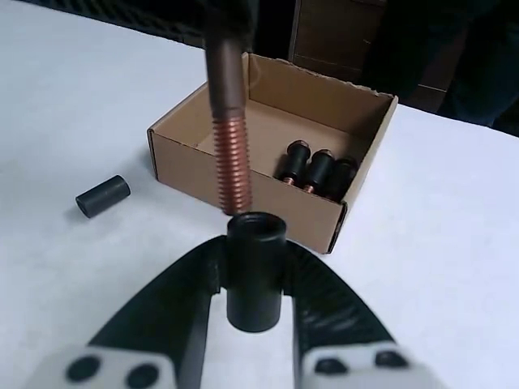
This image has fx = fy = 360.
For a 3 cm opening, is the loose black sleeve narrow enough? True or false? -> true
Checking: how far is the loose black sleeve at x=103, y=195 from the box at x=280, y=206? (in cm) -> 12.9 cm
